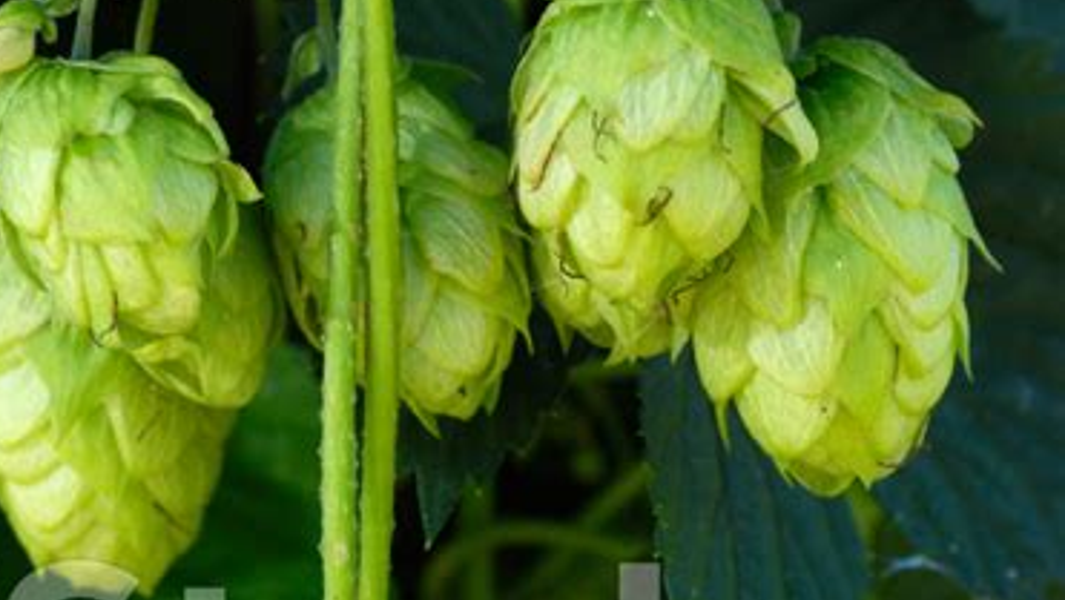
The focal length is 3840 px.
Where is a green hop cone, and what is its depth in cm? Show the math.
Position in the image: (848, 277)
Endpoints: (802, 483), (899, 58)
Size in pixels = √((899 − 802)² + (483 − 58)²) = 436 px
Actual size ≈ 3.8 cm
Depth = focal length × actual size ÷ size in pixels = 3840 × 3.8 ÷ 436 = 33.5 cm
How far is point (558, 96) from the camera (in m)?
0.320
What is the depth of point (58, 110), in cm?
32.3
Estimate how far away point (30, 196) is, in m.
0.323
